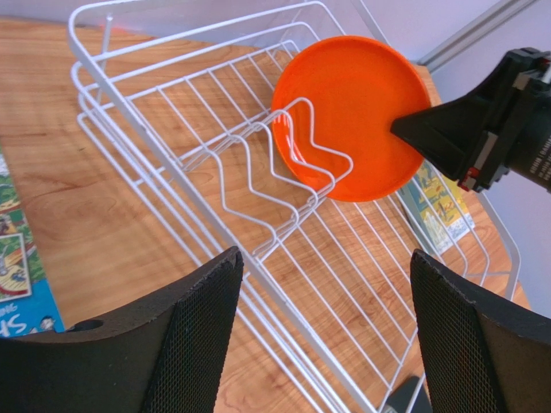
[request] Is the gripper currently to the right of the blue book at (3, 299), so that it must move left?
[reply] yep
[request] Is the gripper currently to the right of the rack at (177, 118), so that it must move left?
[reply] yep
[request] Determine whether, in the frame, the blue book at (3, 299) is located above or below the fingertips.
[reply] below
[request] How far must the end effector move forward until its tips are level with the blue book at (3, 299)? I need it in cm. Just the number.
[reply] 1.2
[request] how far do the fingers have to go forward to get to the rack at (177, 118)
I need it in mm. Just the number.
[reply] 207
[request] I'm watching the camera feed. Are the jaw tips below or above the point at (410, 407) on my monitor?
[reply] above
